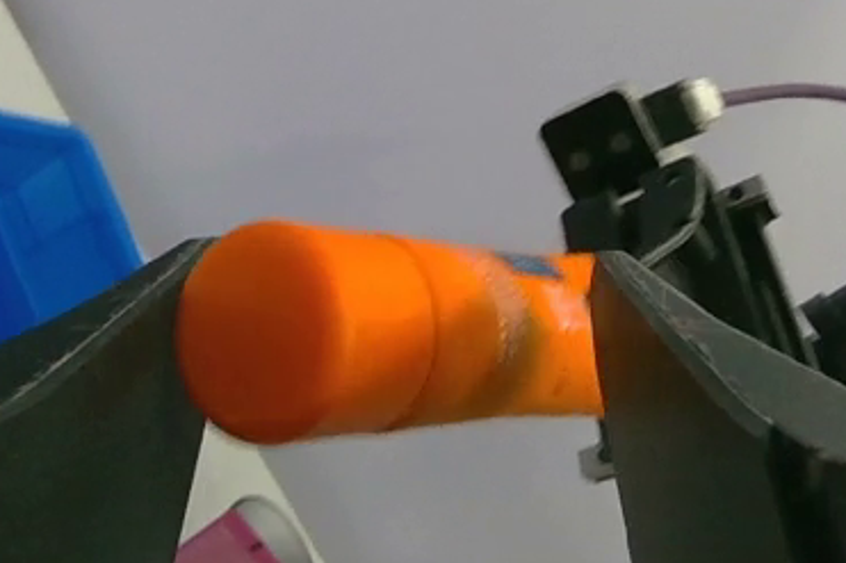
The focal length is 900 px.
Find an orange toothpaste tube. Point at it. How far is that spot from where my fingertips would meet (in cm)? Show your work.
Where the fingertips would meet: at (405, 266), depth: about 14.9 cm
Orange toothpaste tube: at (315, 333), depth: about 10.7 cm
Forward = object depth - fingertip depth = 10.7 - 14.9 = -4.2 cm
Right of the fingertips: about -0.9 cm
Down from the fingertips: about 0.3 cm
Distance = sqrt(forward^2 + right^2 + down^2) = sqrt((-4.2)^2 + (-0.9)^2 + 0.3^2) = 4.3 cm
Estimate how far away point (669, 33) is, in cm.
71.7
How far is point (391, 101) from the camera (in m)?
0.77
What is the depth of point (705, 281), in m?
0.30
